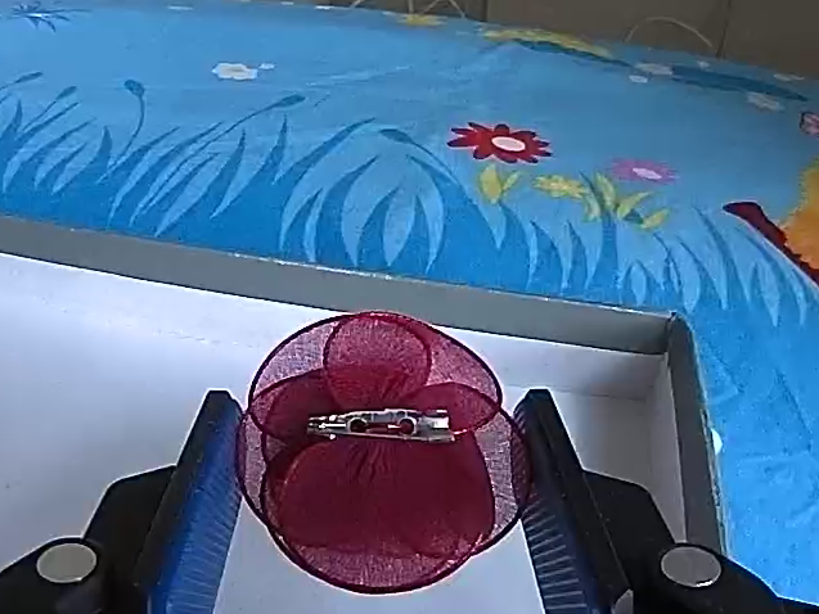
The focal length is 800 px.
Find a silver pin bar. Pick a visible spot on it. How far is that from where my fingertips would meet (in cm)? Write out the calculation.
Where the fingertips would meet: pixel (382, 441), depth ≈ 12.9 cm
Silver pin bar: pixel (377, 425), depth ≈ 10.2 cm
Ahead = object depth - fingertip depth = 10.2 - 12.9 = -2.7 cm
Right of the fingertips ≈ -0.1 cm
Down from the fingertips ≈ -1.0 cm
Distance = sqrt(ahead^2 + right^2 + down^2) = sqrt((-2.7)^2 + (-0.1)^2 + (-1.0)^2) = 2.9 cm
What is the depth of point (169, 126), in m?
0.319
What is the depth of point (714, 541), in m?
0.137
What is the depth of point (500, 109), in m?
0.345
